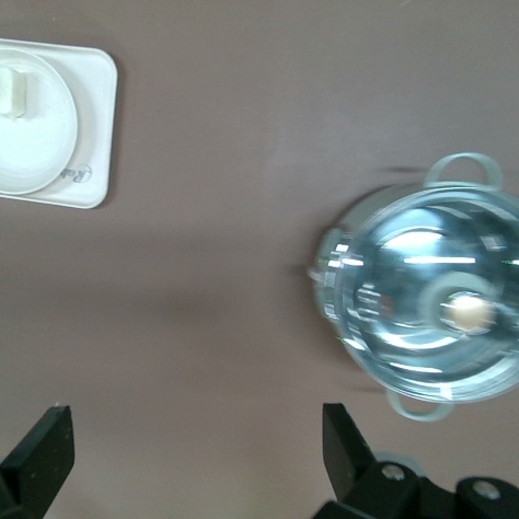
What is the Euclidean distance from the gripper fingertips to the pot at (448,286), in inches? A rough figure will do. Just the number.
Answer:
14
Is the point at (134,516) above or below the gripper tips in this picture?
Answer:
below
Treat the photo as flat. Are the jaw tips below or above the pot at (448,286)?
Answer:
below
